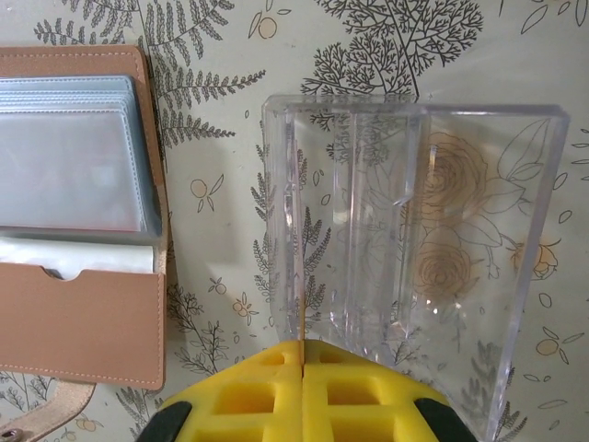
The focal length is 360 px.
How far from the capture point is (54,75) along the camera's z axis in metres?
0.149

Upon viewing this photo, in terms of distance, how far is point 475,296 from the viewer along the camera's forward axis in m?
0.163

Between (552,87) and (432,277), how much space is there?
0.088 meters

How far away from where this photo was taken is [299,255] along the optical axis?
0.165m

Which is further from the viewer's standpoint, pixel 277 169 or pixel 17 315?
pixel 17 315

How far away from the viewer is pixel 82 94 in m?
0.146

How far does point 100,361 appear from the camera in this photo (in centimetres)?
17.8

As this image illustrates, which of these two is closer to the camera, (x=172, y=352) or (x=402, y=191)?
(x=402, y=191)

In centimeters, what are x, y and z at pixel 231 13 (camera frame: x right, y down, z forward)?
(-2.6, -8.0, 13.8)

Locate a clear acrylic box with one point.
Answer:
(414, 230)

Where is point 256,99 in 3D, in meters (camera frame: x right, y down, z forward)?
(-0.017, -0.050, 0.148)

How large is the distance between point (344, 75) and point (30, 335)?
19.8cm

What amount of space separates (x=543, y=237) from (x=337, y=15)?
123 mm

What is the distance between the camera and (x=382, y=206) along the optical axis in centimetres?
15.2

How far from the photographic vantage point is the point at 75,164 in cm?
15.4

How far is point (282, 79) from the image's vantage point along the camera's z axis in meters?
0.144

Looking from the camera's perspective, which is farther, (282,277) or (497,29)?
(282,277)

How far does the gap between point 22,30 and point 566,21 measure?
8.39 inches
